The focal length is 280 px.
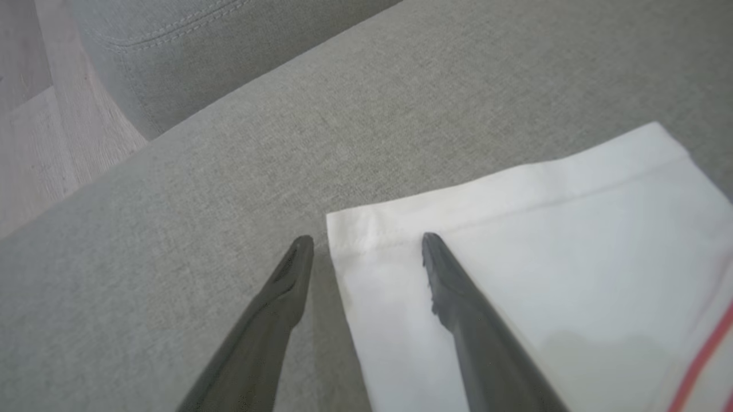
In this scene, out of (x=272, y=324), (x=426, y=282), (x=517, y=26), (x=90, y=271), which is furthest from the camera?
(x=517, y=26)

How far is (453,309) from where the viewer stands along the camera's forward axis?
0.249 ft

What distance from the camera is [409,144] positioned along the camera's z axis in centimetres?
12.2

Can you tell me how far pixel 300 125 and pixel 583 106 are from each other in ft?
0.419

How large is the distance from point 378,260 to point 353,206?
0.081ft

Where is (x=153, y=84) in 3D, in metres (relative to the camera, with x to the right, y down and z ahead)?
(-0.186, -0.117, 0.237)

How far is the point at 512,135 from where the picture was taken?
0.384 ft

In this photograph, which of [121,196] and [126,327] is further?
[121,196]

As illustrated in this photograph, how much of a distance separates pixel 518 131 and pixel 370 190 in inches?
2.66

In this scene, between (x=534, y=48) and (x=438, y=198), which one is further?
(x=534, y=48)

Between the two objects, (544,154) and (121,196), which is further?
(121,196)

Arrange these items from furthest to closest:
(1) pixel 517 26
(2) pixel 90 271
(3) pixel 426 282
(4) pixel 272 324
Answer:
1. (1) pixel 517 26
2. (2) pixel 90 271
3. (3) pixel 426 282
4. (4) pixel 272 324

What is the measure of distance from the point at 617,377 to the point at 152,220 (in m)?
0.188

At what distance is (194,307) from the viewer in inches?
4.23

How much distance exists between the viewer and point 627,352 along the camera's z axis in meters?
0.085

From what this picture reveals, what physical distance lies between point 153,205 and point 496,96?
16.7 centimetres

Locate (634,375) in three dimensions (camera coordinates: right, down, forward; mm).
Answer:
(84, 49, 83)

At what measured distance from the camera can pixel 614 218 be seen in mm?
99

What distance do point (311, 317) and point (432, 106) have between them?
0.104m

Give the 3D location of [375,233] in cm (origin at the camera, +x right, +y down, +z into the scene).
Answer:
(0.3, 0.6, 11.0)

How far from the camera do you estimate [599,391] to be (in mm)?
83

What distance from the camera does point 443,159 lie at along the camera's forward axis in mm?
117

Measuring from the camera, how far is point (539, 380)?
0.053 metres
